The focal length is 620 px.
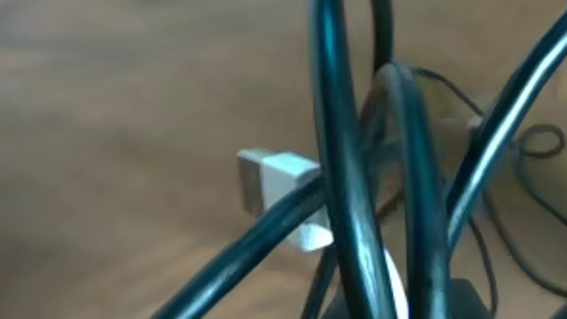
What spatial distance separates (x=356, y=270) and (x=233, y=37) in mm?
424

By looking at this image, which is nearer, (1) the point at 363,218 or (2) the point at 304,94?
(1) the point at 363,218

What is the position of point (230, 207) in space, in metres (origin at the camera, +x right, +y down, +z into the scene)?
(-0.031, 0.029, 0.407)

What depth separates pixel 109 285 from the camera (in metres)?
0.362

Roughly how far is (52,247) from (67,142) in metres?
0.067

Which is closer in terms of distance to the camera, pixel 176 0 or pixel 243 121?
pixel 243 121

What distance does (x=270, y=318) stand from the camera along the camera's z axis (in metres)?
0.376

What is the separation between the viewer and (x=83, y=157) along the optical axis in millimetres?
398

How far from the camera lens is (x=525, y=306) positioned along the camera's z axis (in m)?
0.429

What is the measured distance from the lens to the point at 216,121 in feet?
1.440

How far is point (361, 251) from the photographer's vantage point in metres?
0.080

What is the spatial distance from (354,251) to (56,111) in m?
0.362

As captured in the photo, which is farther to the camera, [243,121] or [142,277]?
[243,121]

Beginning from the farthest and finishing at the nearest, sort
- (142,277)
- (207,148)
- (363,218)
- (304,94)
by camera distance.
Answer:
(304,94), (207,148), (142,277), (363,218)

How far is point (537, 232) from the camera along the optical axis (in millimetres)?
471

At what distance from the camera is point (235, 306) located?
0.374 meters

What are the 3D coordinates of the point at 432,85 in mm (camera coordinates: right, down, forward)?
(130, -64, 528)

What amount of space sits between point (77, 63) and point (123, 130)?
0.058 m

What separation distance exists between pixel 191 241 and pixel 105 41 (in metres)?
0.158

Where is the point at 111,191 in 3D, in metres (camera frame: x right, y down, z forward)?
(-0.097, 0.018, 0.391)

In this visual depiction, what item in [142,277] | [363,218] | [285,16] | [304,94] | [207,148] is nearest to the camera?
[363,218]

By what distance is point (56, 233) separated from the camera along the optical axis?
0.369 m

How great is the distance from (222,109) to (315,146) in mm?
70
